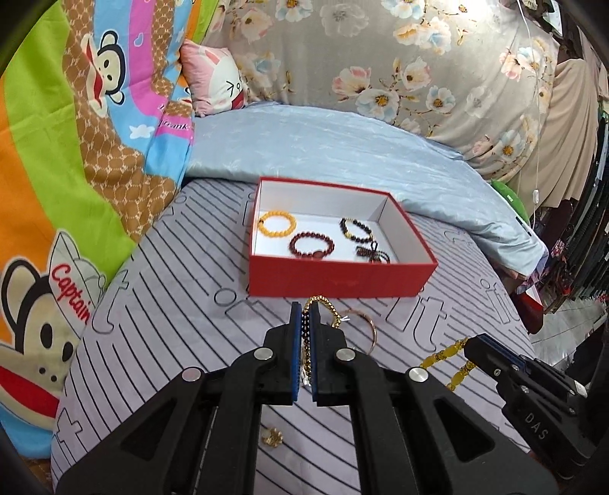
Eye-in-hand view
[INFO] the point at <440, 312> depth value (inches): 11.3
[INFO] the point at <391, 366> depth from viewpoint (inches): 8.8
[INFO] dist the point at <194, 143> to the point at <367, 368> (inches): 24.2
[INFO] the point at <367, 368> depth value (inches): 2.6
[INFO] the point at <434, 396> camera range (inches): 1.9
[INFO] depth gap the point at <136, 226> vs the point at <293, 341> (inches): 10.2
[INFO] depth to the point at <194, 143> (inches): 20.1
